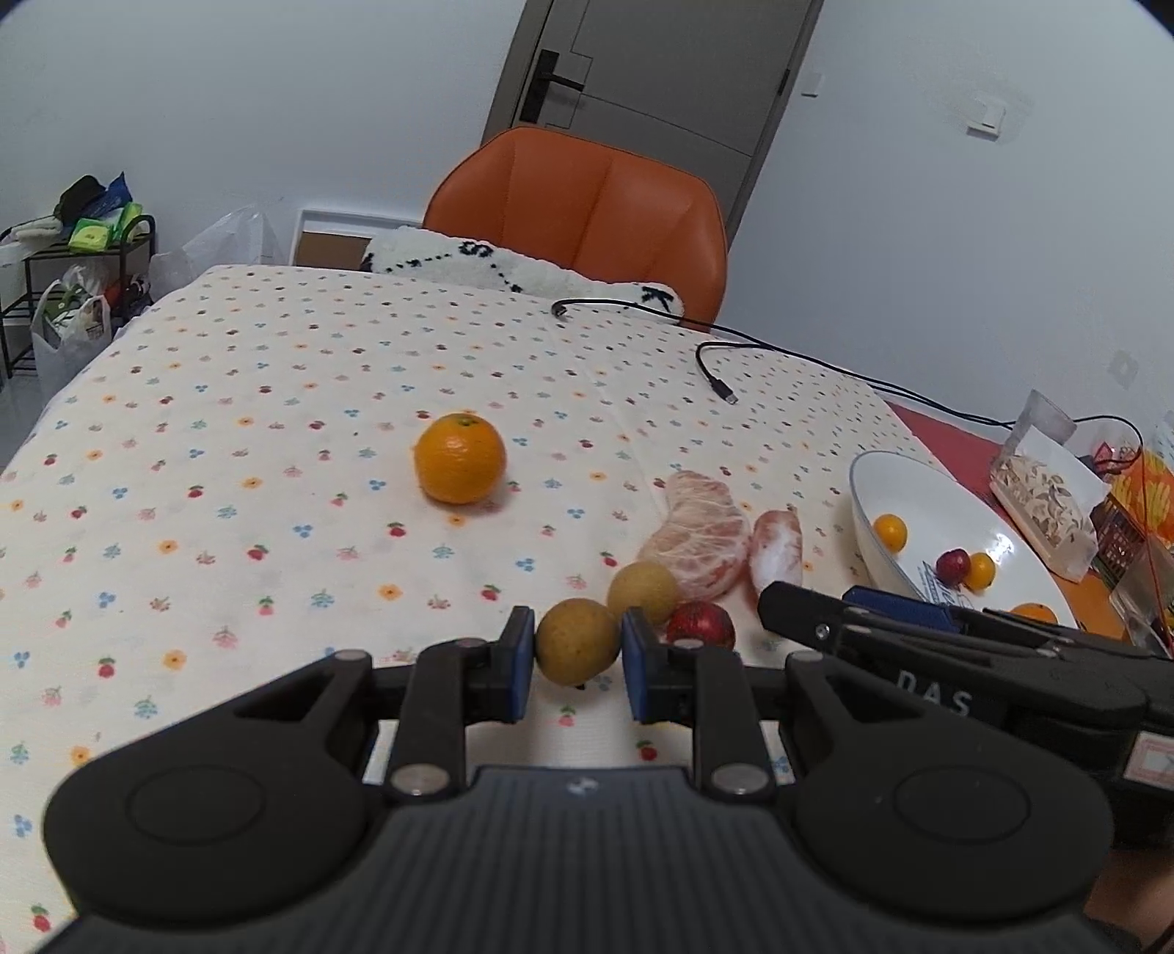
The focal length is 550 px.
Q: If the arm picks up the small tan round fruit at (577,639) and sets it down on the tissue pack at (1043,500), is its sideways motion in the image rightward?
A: Yes.
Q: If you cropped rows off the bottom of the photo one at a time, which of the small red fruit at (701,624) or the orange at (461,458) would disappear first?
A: The small red fruit.
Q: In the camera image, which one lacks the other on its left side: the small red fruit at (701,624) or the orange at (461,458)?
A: The orange.
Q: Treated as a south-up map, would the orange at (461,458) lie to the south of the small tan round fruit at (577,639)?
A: Yes.
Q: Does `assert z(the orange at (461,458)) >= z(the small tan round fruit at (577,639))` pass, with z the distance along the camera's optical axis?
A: Yes.
